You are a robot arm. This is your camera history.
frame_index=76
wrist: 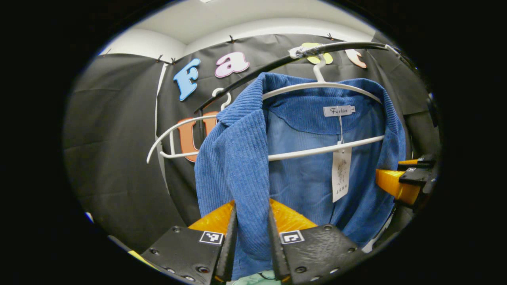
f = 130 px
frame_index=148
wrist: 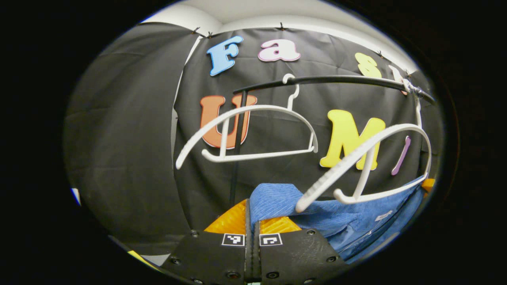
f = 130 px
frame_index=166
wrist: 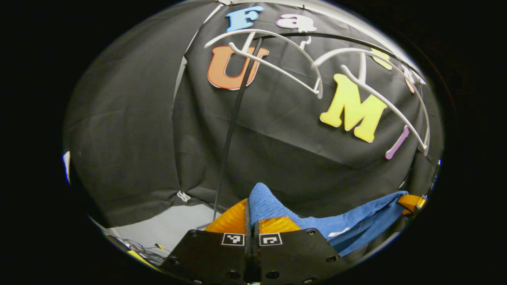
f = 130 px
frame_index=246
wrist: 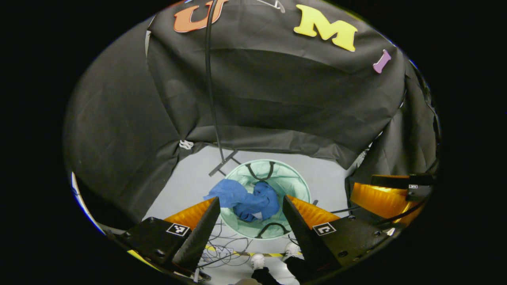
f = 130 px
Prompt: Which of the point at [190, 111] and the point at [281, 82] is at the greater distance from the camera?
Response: the point at [190, 111]

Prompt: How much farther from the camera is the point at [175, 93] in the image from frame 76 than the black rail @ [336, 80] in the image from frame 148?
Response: 52.2 centimetres

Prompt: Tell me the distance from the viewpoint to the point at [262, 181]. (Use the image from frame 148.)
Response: 52.7 centimetres

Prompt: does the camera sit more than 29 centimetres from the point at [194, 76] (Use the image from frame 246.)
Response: yes

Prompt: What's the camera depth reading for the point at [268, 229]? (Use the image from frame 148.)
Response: 7.6 centimetres

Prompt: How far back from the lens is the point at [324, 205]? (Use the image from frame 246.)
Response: 64.4 centimetres

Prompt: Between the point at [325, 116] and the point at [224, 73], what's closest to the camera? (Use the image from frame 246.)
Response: the point at [224, 73]

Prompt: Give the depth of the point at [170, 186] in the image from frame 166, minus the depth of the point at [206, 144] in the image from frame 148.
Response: 11.2 centimetres

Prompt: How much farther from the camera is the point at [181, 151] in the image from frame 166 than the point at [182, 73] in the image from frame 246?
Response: 20.3 centimetres

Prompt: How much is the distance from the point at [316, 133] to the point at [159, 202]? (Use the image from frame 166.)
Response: 113.8 centimetres

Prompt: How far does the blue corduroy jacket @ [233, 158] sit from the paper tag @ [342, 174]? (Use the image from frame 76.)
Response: 14.3 centimetres

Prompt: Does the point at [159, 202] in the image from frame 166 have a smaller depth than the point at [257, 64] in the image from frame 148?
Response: no

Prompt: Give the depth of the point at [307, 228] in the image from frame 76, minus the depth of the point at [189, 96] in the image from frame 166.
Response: -52.9 centimetres

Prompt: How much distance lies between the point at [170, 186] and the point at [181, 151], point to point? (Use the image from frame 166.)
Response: 31.5 centimetres

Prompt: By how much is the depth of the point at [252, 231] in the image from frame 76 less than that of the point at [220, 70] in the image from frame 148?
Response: 46.5 centimetres

